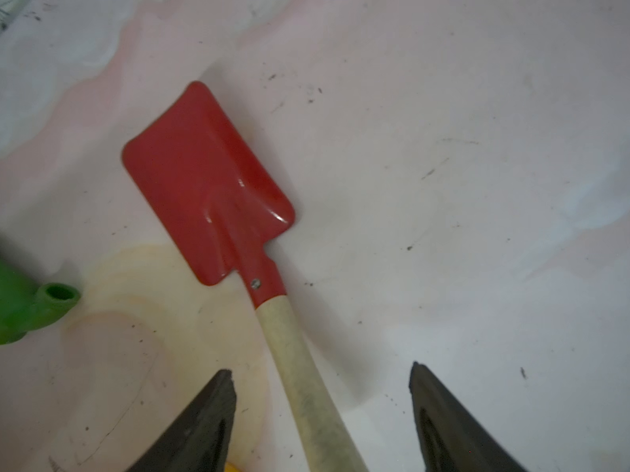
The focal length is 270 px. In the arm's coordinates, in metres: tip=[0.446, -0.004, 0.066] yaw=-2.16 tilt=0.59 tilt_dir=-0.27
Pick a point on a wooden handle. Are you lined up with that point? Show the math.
Wooden handle: at (332, 453)
Spot straight below the gripper: (339, 341)
Error right in the picture ~ 0.003 m
Error up in the picture ~ -0.024 m
Picture right, in the arm's axes = (cos(yaw), sin(yaw)) = (cos(-2.16), sin(-2.16)) = (-0.556, -0.831)
Picture up, in the arm's axes = (-sin(yaw), cos(yaw)) = (0.831, -0.556)
Move = error right * picture right + error up * picture up = 0.003 * (-0.556, -0.831) + (-0.024) * (0.831, -0.556) = (-0.022, 0.011) m
New position = tip + move = (0.446, -0.004) + (-0.022, 0.011) = (0.424, 0.007) m
Distance to move = sqrt((-0.022)**2 + 0.011**2) = 0.025 m
Lined up (within 0.02 m)? 0.025 >= 0.02, so no
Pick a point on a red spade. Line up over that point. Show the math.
Red spade: at (218, 203)
Spot straight below the gripper: (339, 341)
Error right in the picture ~ -0.065 m
Error up in the picture ~ 0.070 m
Picture right, in the arm's axes = (cos(yaw), sin(yaw)) = (cos(-2.16), sin(-2.16)) = (-0.556, -0.831)
Picture up, in the arm's axes = (-sin(yaw), cos(yaw)) = (0.831, -0.556)
Move = error right * picture right + error up * picture up = -0.065 * (-0.556, -0.831) + 0.070 * (0.831, -0.556) = (0.094, 0.015) m
New position = tip + move = (0.446, -0.004) + (0.094, 0.015) = (0.540, 0.011) m
Distance to move = sqrt(0.094**2 + 0.015**2) = 0.095 m
Lined up to begin with (within 0.02 m)? 0.095 >= 0.02, so no
